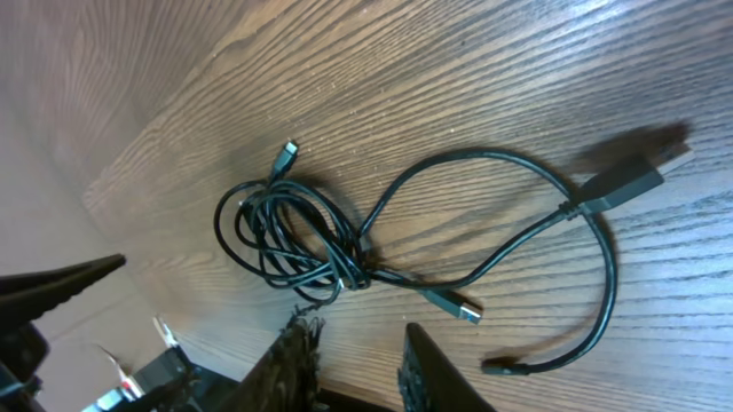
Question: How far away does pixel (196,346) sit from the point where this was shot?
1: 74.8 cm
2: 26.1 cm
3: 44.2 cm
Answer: 1

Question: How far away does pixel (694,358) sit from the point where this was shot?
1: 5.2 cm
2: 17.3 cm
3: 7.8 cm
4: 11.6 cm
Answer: 2

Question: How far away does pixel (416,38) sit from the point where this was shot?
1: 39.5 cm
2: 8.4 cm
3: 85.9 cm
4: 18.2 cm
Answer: 4

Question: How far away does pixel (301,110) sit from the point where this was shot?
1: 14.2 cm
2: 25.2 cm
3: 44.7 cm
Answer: 2

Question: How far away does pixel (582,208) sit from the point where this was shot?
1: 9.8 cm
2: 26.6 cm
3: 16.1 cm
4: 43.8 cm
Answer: 3

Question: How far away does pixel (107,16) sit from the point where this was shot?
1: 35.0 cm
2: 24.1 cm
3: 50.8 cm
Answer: 1

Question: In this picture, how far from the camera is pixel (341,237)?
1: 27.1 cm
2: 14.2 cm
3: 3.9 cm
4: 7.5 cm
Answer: 1

